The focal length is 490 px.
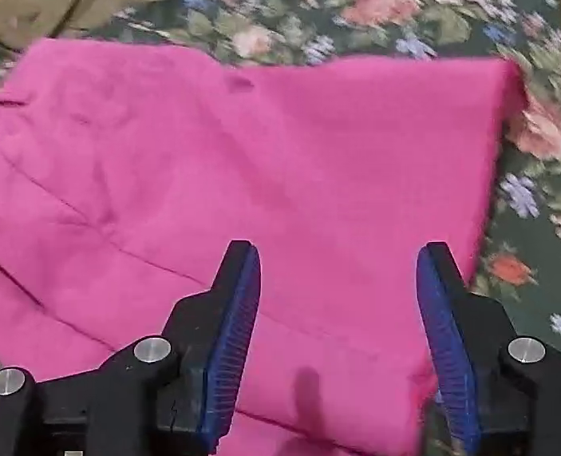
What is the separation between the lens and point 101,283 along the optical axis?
0.232 m

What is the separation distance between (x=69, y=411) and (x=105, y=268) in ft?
0.564

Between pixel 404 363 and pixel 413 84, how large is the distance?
0.152m

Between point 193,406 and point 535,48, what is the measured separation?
0.358m

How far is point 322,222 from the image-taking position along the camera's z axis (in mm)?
247

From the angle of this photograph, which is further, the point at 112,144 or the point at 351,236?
the point at 112,144

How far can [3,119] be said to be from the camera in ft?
0.935

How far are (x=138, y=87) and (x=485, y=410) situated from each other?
0.290 m

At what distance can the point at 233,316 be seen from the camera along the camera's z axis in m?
0.095

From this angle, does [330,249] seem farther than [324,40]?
No

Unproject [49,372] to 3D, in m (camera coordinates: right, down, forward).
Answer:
(-0.102, 0.067, 0.195)

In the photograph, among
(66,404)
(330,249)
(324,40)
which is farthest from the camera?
(324,40)

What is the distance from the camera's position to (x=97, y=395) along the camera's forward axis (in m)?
0.073

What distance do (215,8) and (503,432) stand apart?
0.412 metres

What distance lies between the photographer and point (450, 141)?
0.241 meters

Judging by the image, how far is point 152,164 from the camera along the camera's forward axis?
27.5 centimetres

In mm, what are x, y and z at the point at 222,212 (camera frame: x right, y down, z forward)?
(-30, -8, 258)

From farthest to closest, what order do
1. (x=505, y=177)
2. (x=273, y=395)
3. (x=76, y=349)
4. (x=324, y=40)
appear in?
(x=324, y=40), (x=505, y=177), (x=76, y=349), (x=273, y=395)

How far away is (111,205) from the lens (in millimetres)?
258

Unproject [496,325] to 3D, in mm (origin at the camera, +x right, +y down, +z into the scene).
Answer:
(39, 19, 85)

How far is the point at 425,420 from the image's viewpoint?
0.633 ft

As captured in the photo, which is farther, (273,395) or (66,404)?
(273,395)
